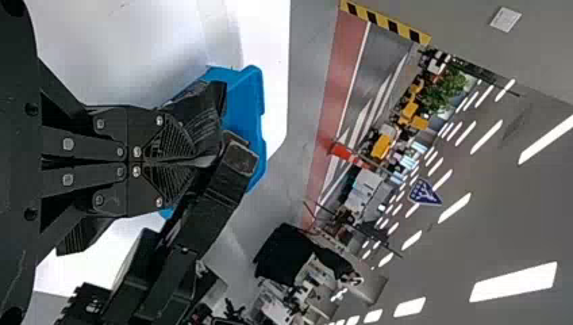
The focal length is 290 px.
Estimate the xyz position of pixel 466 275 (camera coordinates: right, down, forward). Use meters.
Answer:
(2.370, 1.503, 3.814)

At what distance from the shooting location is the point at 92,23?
0.286 m

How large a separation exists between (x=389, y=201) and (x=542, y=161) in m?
4.813

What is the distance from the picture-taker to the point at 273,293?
5.871 metres

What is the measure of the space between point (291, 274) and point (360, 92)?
311.6cm

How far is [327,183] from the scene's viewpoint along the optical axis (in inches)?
248.61

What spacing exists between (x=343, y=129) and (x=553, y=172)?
283.7cm

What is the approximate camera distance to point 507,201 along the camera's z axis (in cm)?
399.9

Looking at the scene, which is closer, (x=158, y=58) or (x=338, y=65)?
(x=158, y=58)

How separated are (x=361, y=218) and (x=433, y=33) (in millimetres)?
6593

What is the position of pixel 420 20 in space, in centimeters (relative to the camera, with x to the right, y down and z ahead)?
(100.0, -104.7, 216.4)

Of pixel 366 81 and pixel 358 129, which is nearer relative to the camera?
pixel 366 81

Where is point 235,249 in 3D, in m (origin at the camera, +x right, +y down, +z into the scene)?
(-0.670, 1.162, 3.839)

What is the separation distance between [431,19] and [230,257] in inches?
133.94

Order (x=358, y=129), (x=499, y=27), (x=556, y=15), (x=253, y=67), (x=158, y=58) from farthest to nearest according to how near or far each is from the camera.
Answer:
(x=358, y=129) > (x=499, y=27) > (x=556, y=15) > (x=253, y=67) > (x=158, y=58)

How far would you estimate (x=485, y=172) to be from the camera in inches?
199.67

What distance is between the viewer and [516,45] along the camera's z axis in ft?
6.247

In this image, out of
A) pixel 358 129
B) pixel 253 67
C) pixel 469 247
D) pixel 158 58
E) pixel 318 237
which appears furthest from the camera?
pixel 318 237

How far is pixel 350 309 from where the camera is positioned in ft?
21.240

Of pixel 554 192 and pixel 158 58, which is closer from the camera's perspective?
pixel 158 58

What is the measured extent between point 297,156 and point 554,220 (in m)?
2.859

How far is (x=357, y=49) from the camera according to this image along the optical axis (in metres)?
3.610

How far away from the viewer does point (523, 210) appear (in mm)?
3543
